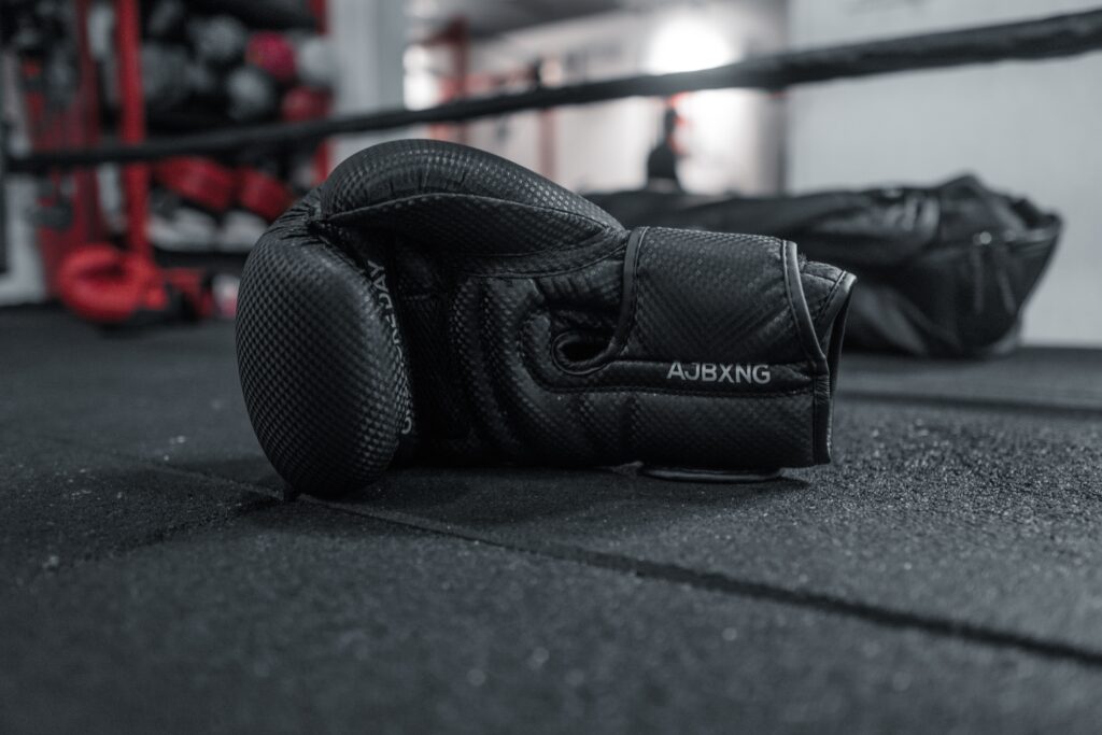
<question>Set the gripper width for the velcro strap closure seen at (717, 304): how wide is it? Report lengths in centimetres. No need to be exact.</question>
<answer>Approx. 7 centimetres.</answer>
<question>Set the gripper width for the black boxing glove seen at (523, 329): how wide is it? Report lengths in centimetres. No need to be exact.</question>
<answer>Approx. 14 centimetres.</answer>
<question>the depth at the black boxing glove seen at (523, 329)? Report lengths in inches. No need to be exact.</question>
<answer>Approx. 21 inches.</answer>
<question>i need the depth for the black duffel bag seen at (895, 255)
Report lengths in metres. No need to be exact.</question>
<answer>Approx. 0.89 metres.</answer>
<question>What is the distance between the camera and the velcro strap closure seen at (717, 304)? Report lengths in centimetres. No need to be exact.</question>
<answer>Approx. 52 centimetres.</answer>
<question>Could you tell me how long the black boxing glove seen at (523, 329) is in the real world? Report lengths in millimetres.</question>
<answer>Approx. 293 millimetres.</answer>
